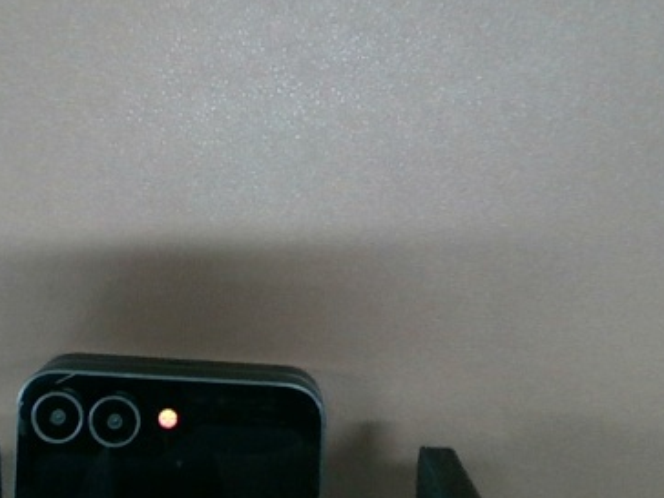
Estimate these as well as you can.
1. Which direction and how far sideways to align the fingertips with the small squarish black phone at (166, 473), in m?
0.010 m to the left
